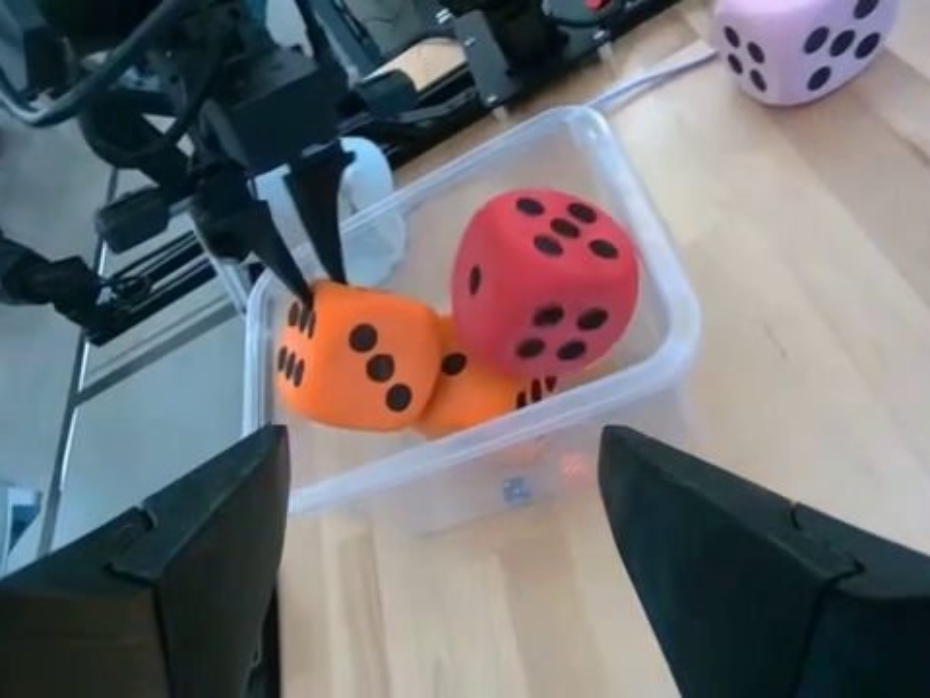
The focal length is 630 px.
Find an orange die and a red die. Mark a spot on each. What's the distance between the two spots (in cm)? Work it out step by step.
Orange die: at (359, 355), depth ≈ 37.0 cm
Red die: at (547, 264), depth ≈ 29.9 cm
Gap across the image ≈ 10.3 cm
Depth gap = 37.0 − 29.9 = 7.1 cm
Distance = √(gap across the image² + depth gap²) = √(10.3² + 7.1²) = 12.5 cm
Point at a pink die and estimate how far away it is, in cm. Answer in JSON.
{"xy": [797, 45], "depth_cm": 40.6}
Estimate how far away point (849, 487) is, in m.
0.33
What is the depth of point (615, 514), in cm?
10.2
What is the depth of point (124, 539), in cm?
6.6
